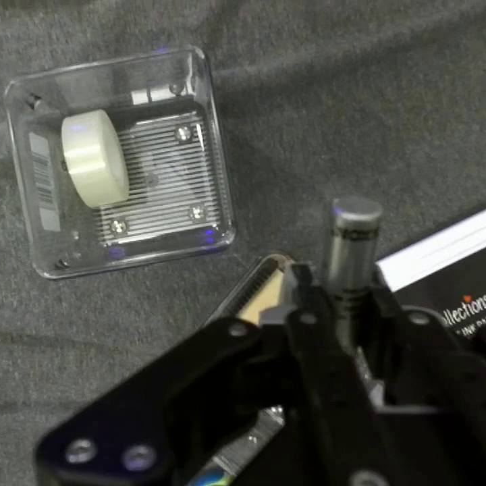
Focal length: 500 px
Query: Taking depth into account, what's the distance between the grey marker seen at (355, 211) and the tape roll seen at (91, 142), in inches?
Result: Around 7.0 in.
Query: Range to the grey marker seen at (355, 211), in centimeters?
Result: Around 14.3 cm.
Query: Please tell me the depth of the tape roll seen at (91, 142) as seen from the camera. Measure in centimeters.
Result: Around 26.9 cm.
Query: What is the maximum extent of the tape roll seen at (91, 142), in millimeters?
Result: Around 52 mm.
